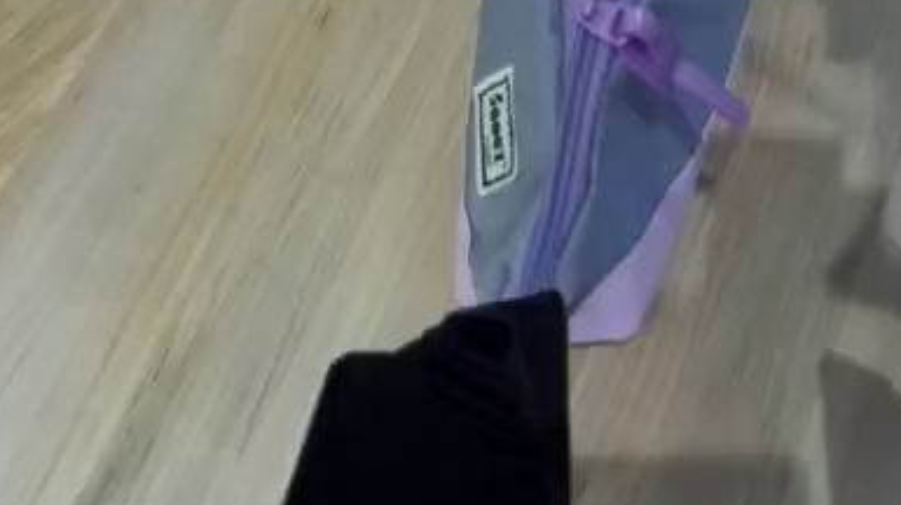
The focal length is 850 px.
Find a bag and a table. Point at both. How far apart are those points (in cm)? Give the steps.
Bag: at (607, 59), depth: about 24.0 cm
Table: at (104, 178), depth: about 33.7 cm
Gap in the image plane: about 19.6 cm
Depth gap = 33.7 - 24.0 = 9.7 cm
Total distance = sqrt(gap in the image plane^2 + depth gap^2) = sqrt(19.6^2 + 9.7^2) = 21.9 cm
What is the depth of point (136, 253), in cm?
32.8
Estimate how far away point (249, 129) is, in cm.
34.3
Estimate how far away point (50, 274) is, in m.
0.326
